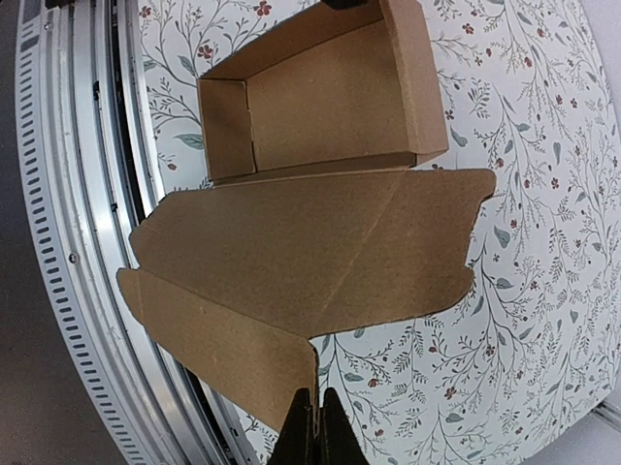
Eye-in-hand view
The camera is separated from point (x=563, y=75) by 14 in.
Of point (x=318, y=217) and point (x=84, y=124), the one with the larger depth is point (x=84, y=124).
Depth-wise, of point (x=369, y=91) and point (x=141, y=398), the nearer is point (x=369, y=91).
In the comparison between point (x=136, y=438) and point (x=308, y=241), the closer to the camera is point (x=308, y=241).
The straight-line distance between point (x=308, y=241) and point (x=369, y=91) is 4 in.
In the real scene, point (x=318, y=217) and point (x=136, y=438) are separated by 15 in, point to point.
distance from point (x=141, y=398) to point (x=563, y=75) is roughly 28 in
